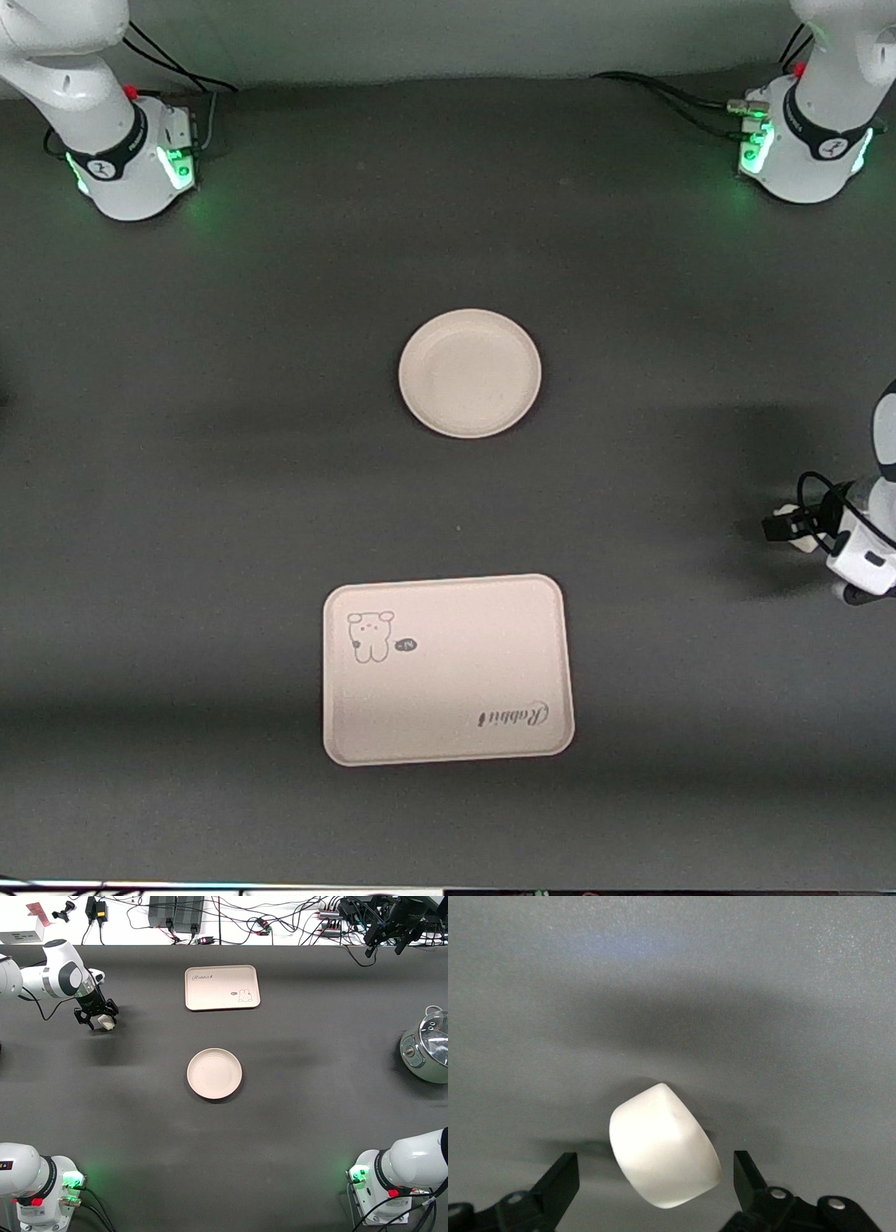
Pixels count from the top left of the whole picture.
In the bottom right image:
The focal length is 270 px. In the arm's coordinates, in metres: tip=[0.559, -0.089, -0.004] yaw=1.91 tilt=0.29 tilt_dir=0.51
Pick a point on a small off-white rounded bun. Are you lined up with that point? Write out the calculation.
Small off-white rounded bun: at (663, 1148)
Going straight down, the gripper lands at: (656, 1169)
Error right in the picture ≈ 0.004 m
Error up in the picture ≈ 0.037 m
Picture right, in the arm's axes = (cos(yaw), sin(yaw)) = (cos(1.91), sin(1.91)) = (-0.333, 0.943)
Picture up, in the arm's axes = (-sin(yaw), cos(yaw)) = (-0.943, -0.333)
Move = error right × picture right + error up × picture up = 0.004 × (-0.333, 0.943) + 0.037 × (-0.943, -0.333) = (-0.036, -0.009) m
Target = tip + move = (0.559, -0.089) + (-0.036, -0.009) = (0.523, -0.098) m
Distance to move = √((-0.036)² + (-0.009)²) = 0.037 m
Lined up (within 0.02 m)? 0.037 ≥ 0.02, so no
